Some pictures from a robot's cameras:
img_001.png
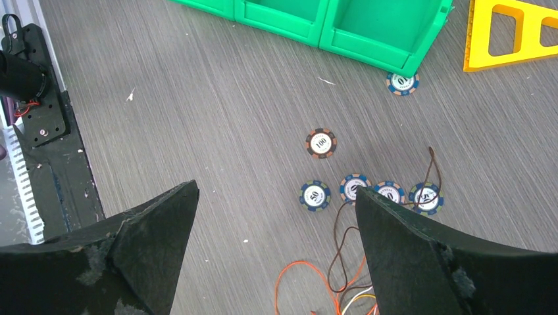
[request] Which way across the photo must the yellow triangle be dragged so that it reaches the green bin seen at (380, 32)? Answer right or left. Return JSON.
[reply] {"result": "left"}
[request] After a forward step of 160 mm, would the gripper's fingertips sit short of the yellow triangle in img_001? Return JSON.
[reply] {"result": true}
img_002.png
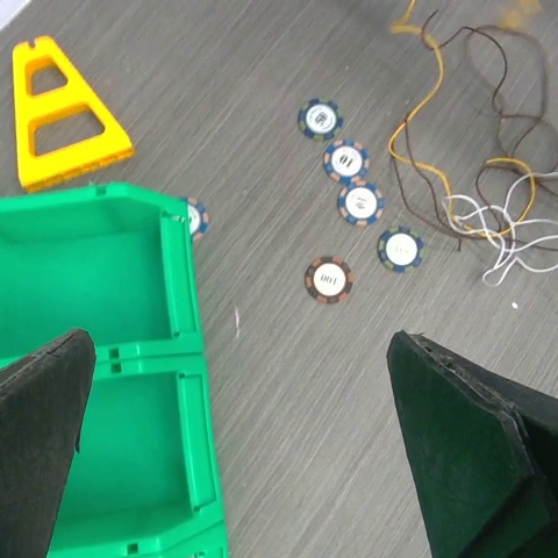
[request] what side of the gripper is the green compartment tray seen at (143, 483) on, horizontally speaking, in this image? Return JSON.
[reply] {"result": "left"}
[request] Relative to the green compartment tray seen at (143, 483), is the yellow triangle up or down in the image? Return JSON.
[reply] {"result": "up"}
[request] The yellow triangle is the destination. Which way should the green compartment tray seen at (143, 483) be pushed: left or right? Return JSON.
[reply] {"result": "left"}
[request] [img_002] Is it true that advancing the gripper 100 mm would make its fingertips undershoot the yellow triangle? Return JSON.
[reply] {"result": true}
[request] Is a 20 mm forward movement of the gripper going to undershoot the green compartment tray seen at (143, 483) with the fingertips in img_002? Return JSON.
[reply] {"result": true}
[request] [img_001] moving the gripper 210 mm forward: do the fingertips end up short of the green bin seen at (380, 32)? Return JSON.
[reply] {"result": true}
